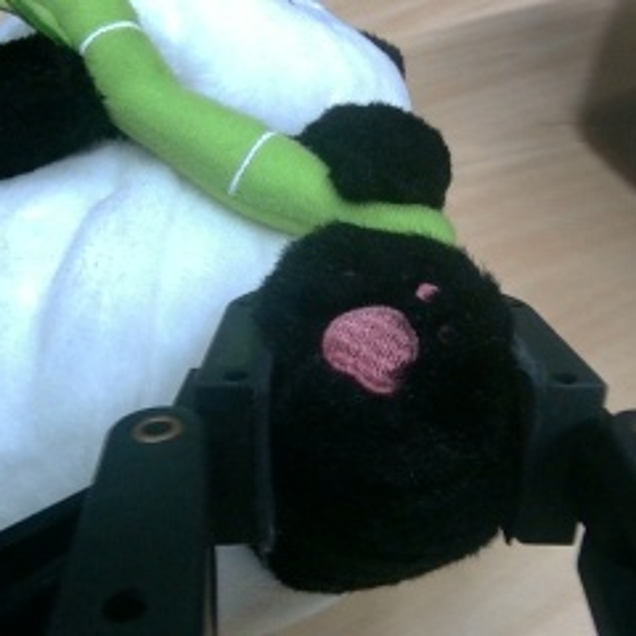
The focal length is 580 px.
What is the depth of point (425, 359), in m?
0.079
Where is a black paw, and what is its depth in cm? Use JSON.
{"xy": [380, 314], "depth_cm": 8.2}
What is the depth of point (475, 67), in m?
0.312
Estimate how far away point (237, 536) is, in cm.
7.8
